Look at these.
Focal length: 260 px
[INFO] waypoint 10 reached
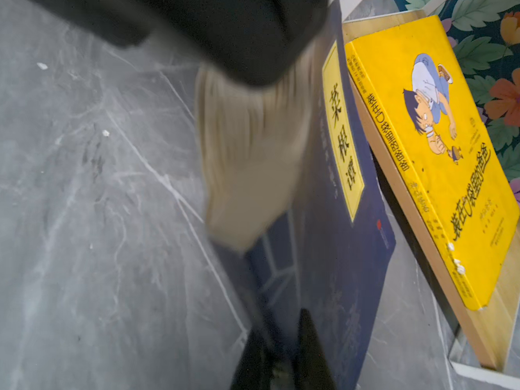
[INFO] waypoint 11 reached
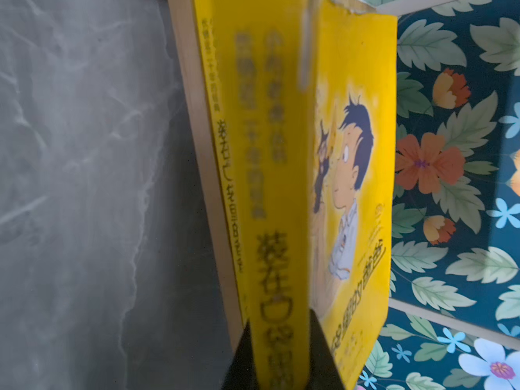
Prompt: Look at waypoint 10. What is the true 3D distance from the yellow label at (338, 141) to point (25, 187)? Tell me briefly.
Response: Best guess: 5.6 in.

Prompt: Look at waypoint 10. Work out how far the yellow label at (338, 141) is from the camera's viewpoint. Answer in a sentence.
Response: The depth is 5.1 in.

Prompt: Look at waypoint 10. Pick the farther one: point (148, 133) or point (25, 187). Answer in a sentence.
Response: I think point (148, 133).

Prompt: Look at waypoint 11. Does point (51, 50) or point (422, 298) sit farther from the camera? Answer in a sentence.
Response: That would be point (422, 298).

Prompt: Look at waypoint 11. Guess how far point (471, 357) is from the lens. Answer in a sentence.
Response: I'd say 13.7 in.

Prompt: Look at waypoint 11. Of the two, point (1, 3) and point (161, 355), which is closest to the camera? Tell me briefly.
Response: Closer: point (1, 3)

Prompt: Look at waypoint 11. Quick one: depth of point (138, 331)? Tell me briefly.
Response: 5.1 in or so.

